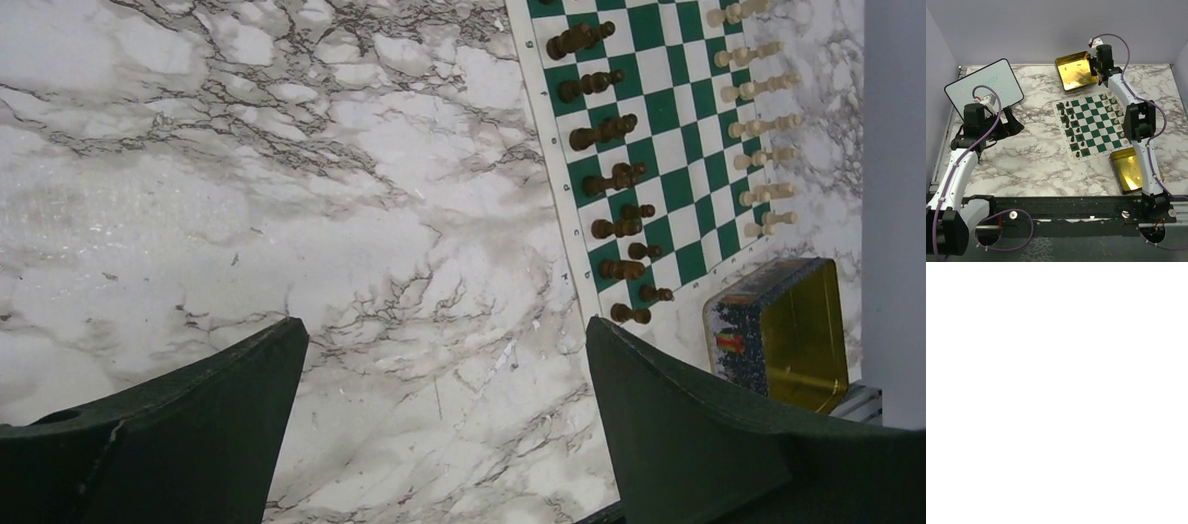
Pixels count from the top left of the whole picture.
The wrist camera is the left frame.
teleop check: sideways distance from claw to the board at 655,121, in centimeters?
It's 18.1cm to the right.
Give me the depth of the board at 655,121. Give it in centimeters.
It's about 42.9cm away.
